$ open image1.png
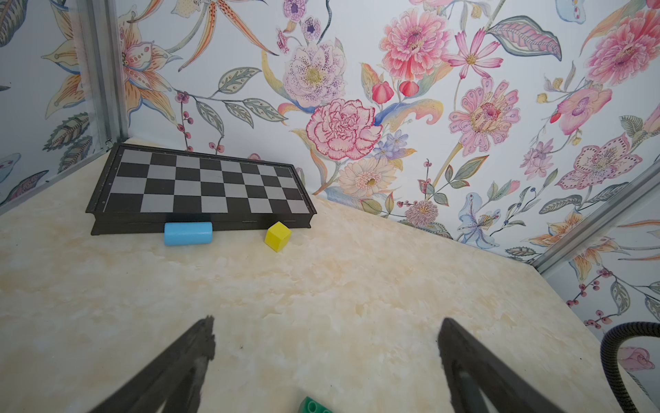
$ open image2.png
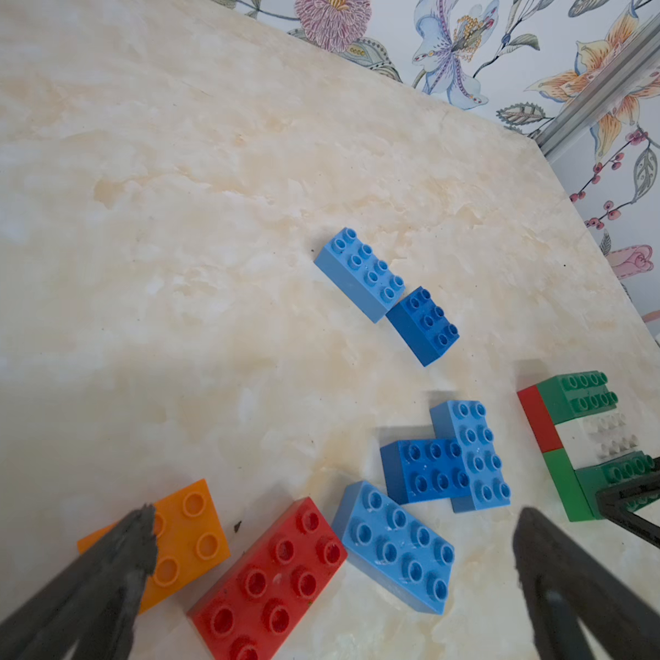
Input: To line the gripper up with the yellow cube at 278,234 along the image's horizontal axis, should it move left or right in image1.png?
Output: left
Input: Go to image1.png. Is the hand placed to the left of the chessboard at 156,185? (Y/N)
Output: N
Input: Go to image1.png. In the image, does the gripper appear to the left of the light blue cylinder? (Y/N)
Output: N
